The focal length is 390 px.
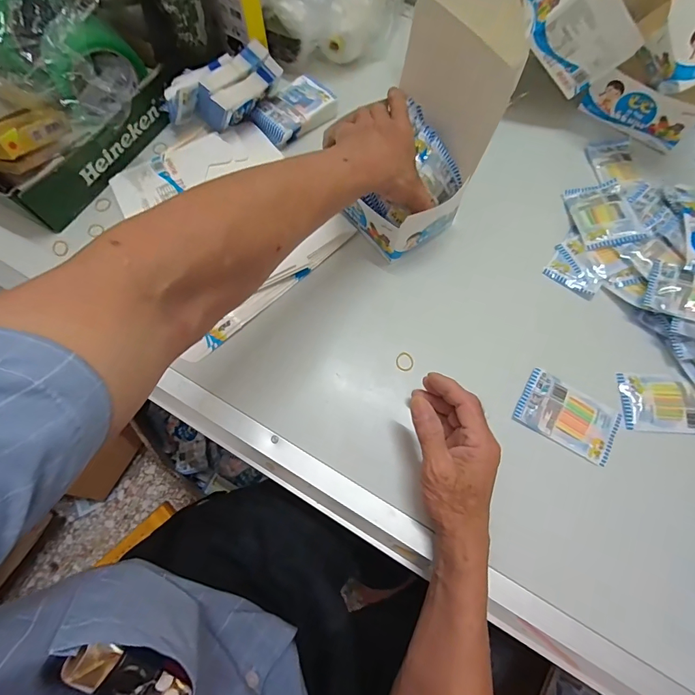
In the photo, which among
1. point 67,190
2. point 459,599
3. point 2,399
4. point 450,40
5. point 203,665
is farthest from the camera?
point 67,190

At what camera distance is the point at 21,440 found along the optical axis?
0.488ft

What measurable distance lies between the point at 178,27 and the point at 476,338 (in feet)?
1.80

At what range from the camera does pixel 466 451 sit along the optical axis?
1.128ft

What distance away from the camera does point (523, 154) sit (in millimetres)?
537

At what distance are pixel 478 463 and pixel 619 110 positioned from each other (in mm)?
541

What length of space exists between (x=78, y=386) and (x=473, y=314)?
0.49 meters

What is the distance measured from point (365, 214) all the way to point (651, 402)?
0.37 meters

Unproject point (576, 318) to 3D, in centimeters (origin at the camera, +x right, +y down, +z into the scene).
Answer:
(29.0, -3.7, 50.1)

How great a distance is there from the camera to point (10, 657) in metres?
0.15

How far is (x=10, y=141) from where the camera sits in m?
0.42

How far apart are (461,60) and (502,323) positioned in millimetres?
311

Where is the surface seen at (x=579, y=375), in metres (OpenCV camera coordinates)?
(0.293, 0.036, 0.499)

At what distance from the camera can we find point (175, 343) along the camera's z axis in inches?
9.08

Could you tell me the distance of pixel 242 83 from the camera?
50.3 centimetres

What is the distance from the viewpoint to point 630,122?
1.793 ft

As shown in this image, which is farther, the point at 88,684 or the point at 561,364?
the point at 561,364

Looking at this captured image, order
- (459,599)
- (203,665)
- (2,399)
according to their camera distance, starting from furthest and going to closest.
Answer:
1. (459,599)
2. (203,665)
3. (2,399)

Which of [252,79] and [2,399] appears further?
[252,79]

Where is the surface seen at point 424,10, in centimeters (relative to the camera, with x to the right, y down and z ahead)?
(7.5, -32.9, 38.6)

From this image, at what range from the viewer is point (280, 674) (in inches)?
12.43

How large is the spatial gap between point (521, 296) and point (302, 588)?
1.471 feet
